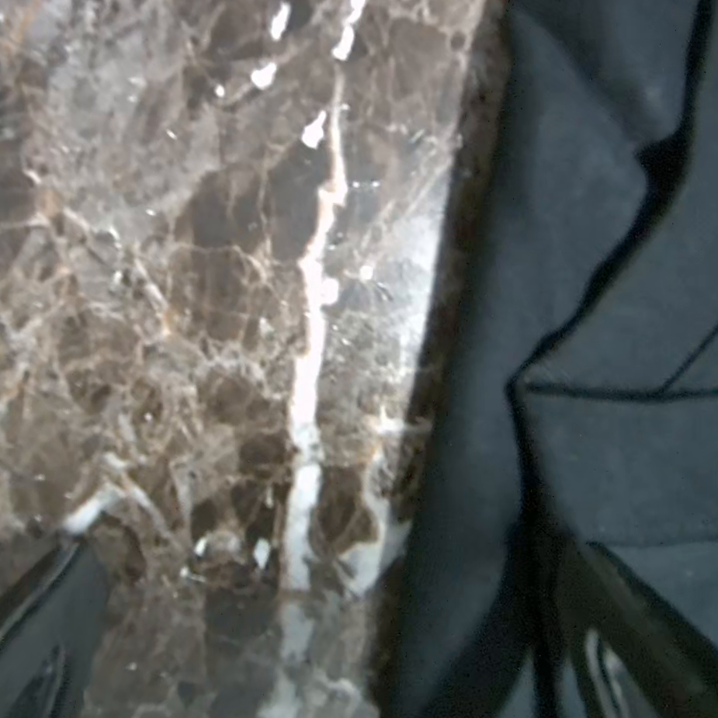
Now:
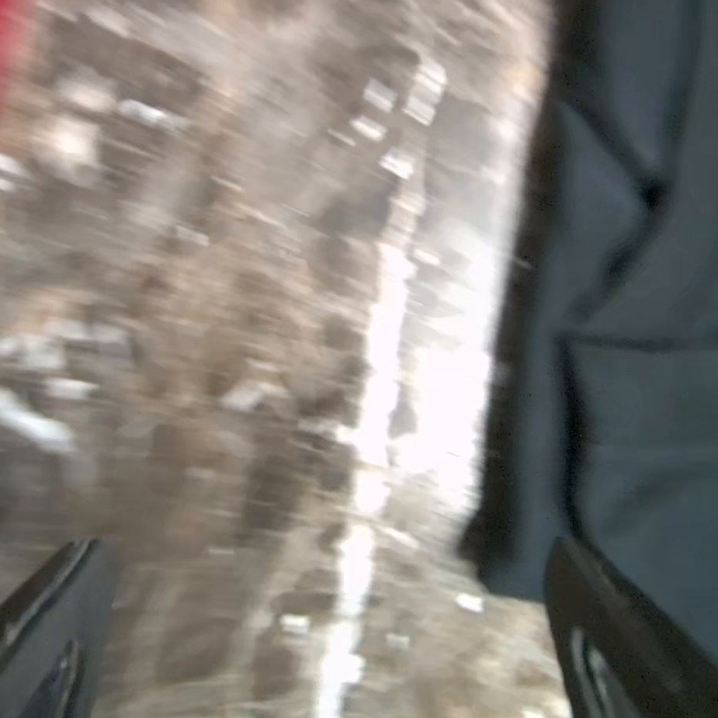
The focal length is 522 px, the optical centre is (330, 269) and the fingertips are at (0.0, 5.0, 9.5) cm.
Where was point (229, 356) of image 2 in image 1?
[51, 450]
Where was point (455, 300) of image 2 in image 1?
[411, 337]
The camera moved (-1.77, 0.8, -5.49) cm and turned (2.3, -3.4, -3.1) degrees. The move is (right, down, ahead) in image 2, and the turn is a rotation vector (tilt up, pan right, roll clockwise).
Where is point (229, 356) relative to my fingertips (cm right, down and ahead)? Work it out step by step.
Match in image 1: (51, 450)
Lens distortion: small
Without the rotation = (51, 450) rotated by (-2.3, 3.4, 3.1) degrees = (76, 454)
Parallax in x = 76 - 229 = -153 px
Pixels from centre = 76 - 330 = -254 px
Depth = (focal length * move right - pixels from centre * move ahead) / parallax = (522 * (-1.77) - (-254) * (-5.49)) / (-153) = (-923.94 - 1394.46) / (-153) = -2318.4 / (-153) = 15.2 cm
Right of the camera ~ -2.9 cm
Down from the camera ~ 2.3 cm
Offset = (right, down, depth) - fingertips = (-2.9, 2.3, 15.2) - (0.0, 5.0, 9.5) = (-2.9, -2.7, 5.7) cm
Between the fingers? no
